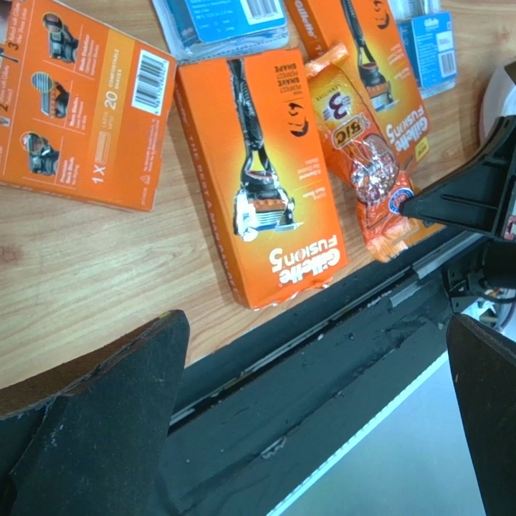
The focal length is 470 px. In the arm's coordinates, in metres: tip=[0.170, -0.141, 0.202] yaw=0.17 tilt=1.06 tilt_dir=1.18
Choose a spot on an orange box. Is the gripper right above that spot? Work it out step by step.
Orange box: pixel (244, 102)
Where the gripper would land: (104, 279)
Error right in the picture ≈ 0.088 m
Error up in the picture ≈ 0.122 m
Picture right, in the arm's axes = (cos(yaw), sin(yaw)) = (cos(0.17), sin(0.17)) = (0.986, 0.169)
Picture up, in the arm's axes = (-sin(yaw), cos(yaw)) = (-0.169, 0.986)
Move = error right · picture right + error up · picture up = 0.088 · (0.986, 0.169) + 0.122 · (-0.169, 0.986) = (0.066, 0.135) m
New position = tip + move = (0.170, -0.141) + (0.066, 0.135) = (0.236, -0.006) m
Distance to move = √(0.066² + 0.135²) = 0.150 m
Lined up (within 0.02 m)? 0.150 ≥ 0.02, so no
